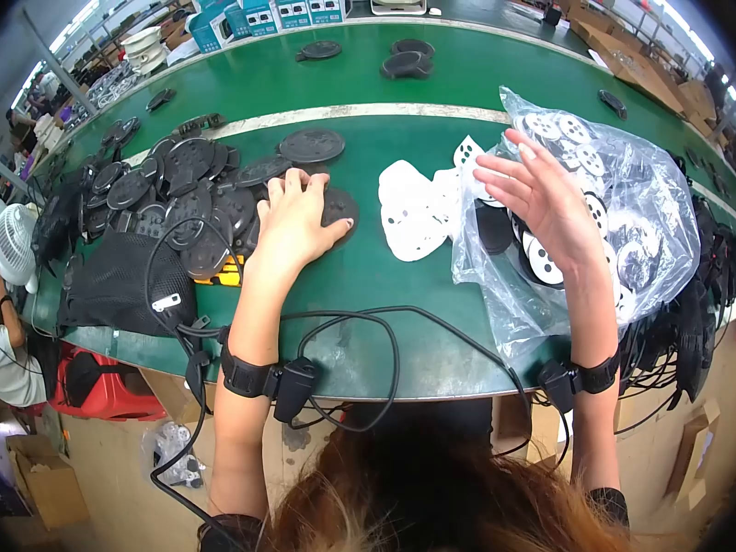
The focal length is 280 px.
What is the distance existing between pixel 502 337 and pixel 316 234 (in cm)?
22.2

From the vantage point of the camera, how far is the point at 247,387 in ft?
0.76

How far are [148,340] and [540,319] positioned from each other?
523 mm

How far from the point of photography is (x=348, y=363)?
0.29 metres

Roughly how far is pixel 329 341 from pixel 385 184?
0.20 m

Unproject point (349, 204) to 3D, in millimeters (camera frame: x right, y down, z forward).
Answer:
(-23, -89, 341)

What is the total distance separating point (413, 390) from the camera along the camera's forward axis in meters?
0.28

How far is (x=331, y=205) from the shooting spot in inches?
13.28

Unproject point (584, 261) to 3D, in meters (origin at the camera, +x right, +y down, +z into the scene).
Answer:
(0.184, -0.013, 0.189)

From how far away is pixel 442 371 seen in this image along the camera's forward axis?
0.28 m

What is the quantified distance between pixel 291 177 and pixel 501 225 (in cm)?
25.6

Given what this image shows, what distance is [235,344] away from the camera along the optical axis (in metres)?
0.23

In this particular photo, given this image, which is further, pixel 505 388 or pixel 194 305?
pixel 194 305

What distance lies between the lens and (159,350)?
0.30 metres

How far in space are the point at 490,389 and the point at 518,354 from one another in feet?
0.17

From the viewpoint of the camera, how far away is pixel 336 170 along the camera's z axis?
362mm

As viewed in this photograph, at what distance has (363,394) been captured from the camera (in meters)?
0.28

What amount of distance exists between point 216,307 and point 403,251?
24.0 cm

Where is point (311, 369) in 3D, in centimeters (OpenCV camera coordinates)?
(-5.3, 8.8, 25.2)
